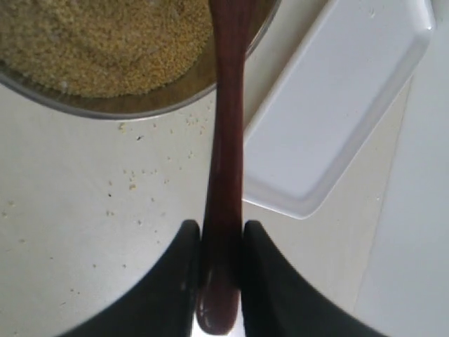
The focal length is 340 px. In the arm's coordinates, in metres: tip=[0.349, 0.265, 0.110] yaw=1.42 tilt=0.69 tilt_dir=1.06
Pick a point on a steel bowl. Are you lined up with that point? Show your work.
Steel bowl: pixel (197, 82)
Spot straight below the gripper: (93, 117)
Error right in the picture ~ 0.029 m
Error up in the picture ~ 0.034 m
Picture right, in the arm's axes = (cos(yaw), sin(yaw)) = (cos(1.42), sin(1.42)) = (0.150, 0.989)
Picture up, in the arm's axes = (-sin(yaw), cos(yaw)) = (-0.989, 0.150)
Move = error right * picture right + error up * picture up = 0.029 * (0.150, 0.989) + 0.034 * (-0.989, 0.150) = (-0.029, 0.034) m
Goal = tip + move = (0.349, 0.265) + (-0.029, 0.034) = (0.320, 0.299) m
Distance to move = sqrt((-0.029)**2 + 0.034**2) = 0.045 m
Lined up (within 0.02 m)? 0.045 >= 0.02, so no
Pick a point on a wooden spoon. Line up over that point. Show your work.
Wooden spoon: pixel (217, 303)
Spot straight below the gripper: (93, 117)
Error right in the picture ~ -0.014 m (measured parallel to the ground, though from here the point appears right of the landing spot)
Error up in the picture ~ -0.002 m
Picture right, in the arm's axes = (cos(yaw), sin(yaw)) = (cos(1.42), sin(1.42)) = (0.150, 0.989)
Picture up, in the arm's axes = (-sin(yaw), cos(yaw)) = (-0.989, 0.150)
Move = error right * picture right + error up * picture up = -0.014 * (0.150, 0.989) + (-0.002) * (-0.989, 0.150) = (0.000, -0.014) m
Goal = tip + move = (0.349, 0.265) + (0.000, -0.014) = (0.349, 0.251) m
Distance to move = sqrt(0.000**2 + (-0.014)**2) = 0.014 m
Lined up before the move (within 0.02 m)? 0.014 < 0.02, so yes
